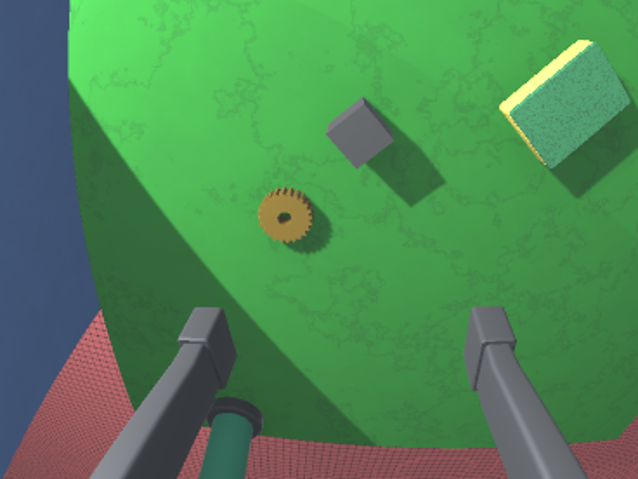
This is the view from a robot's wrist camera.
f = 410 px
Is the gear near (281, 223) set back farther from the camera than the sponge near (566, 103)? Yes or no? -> yes
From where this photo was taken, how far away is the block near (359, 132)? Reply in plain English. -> 33.5 cm from the camera.
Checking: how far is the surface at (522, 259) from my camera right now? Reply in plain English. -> Looks like 42.7 cm.
